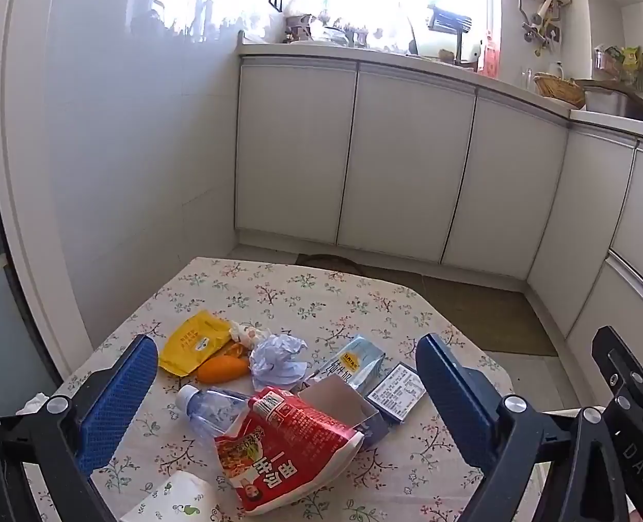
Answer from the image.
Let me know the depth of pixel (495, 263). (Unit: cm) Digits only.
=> 109.0
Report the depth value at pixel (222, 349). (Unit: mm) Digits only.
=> 402
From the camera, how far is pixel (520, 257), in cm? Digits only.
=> 105.9
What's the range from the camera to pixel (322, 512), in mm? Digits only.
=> 234
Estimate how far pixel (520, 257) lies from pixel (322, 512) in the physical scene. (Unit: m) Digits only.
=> 1.153
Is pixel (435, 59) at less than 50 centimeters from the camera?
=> No.
